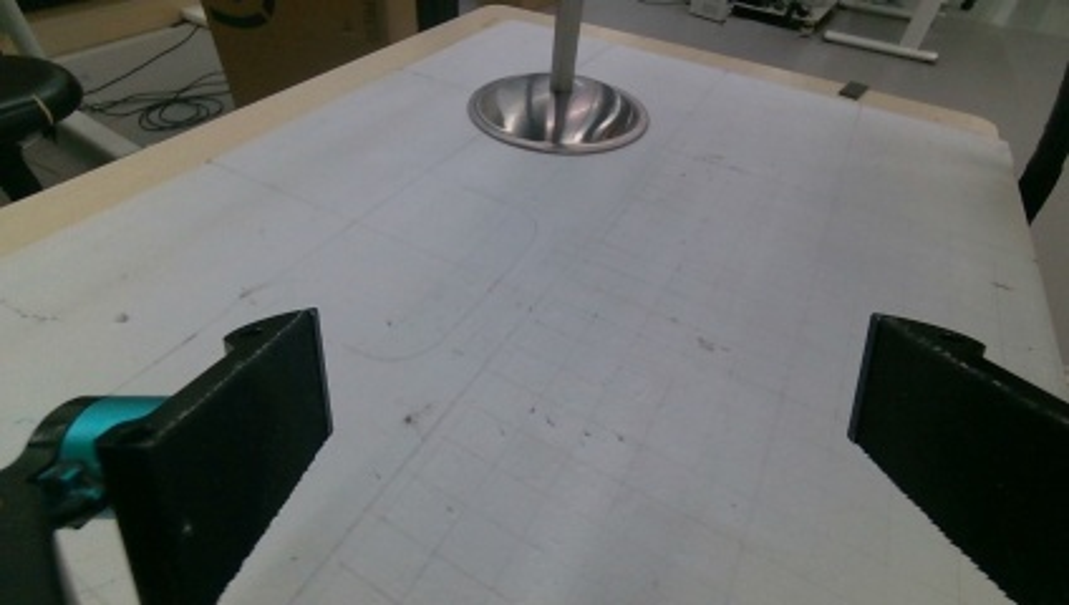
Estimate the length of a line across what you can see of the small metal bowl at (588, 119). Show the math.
True size ≈ 14.4 cm
Opposite edges: (470, 113), (646, 113)
Apparent size = 646 - 470 = 176 px
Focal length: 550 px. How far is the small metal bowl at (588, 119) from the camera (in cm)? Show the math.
Depth = focal length · true size / apparent size = 550 · 14.4 / 176 = 45.0 cm
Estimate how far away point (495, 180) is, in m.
0.372
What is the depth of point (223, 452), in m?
0.067
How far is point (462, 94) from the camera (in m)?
0.469
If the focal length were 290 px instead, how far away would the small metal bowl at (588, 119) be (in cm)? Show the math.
Depth = focal length · true size / apparent size = 290 · 14.4 / 176 = 23.7 cm
